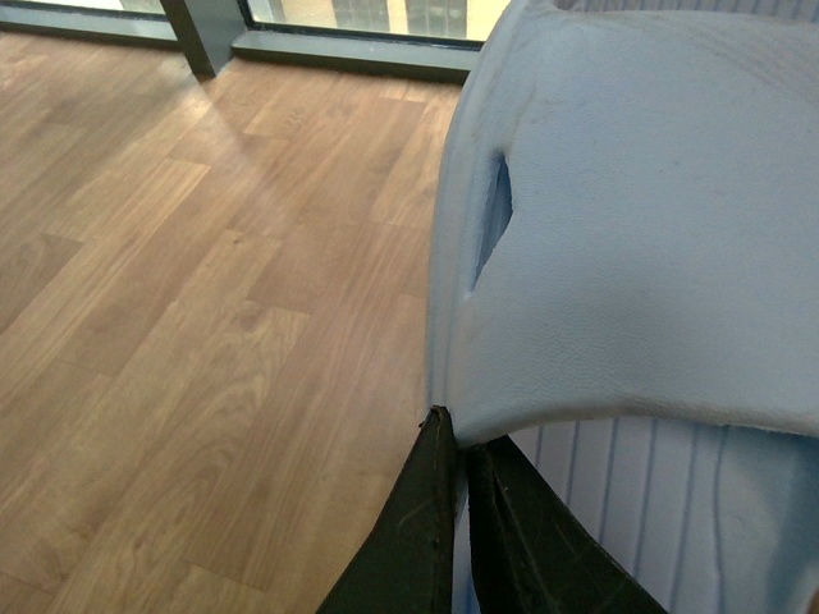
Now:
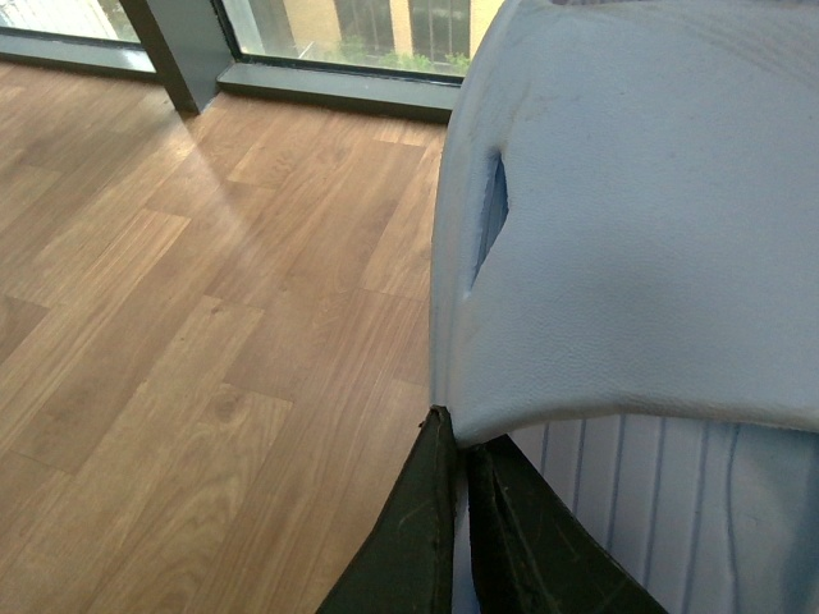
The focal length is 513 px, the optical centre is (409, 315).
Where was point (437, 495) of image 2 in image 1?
on the gripper
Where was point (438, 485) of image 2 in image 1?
on the gripper
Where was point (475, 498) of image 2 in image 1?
on the gripper
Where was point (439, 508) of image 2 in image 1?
on the gripper
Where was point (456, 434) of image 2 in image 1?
on the gripper
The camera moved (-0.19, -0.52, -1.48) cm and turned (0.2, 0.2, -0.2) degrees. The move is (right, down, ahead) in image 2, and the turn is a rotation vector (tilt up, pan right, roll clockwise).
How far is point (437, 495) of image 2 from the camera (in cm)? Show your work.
Match in image 1: it moves with the camera, so can't triangulate
Depth ≈ 7.3 cm
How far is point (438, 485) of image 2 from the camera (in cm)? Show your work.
Match in image 1: it moves with the camera, so can't triangulate
Depth ≈ 7.4 cm
